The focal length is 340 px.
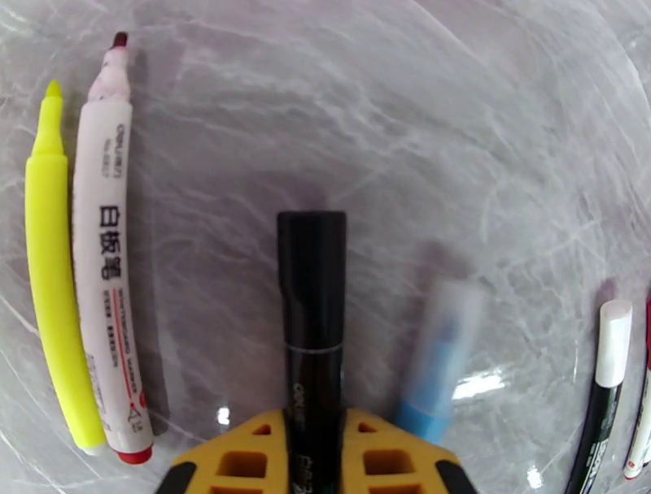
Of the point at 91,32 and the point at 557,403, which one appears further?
the point at 557,403

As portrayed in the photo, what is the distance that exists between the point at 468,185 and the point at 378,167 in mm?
26

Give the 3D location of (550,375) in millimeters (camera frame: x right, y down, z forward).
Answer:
(85, 44, 95)

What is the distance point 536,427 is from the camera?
9.8cm

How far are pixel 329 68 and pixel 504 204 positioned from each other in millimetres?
62

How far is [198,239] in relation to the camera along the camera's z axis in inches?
3.36

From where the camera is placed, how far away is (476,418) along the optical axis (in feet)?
0.313

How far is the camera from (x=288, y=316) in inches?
2.90

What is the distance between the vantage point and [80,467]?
96 mm

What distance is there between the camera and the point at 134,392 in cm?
7.9

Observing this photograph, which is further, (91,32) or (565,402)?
(565,402)

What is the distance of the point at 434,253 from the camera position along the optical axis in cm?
8.8

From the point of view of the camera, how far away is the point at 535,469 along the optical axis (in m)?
0.102

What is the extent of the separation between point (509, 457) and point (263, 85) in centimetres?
15.5

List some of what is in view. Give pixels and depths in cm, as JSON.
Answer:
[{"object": "uncapped yellow pen", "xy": [50, 269], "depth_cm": 7.3}, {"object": "blue pen", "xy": [439, 366], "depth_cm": 9.2}, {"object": "black pen", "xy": [311, 325], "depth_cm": 7.2}]

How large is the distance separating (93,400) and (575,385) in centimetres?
17.5

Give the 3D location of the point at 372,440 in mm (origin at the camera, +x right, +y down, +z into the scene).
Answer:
(13, 43, 70)
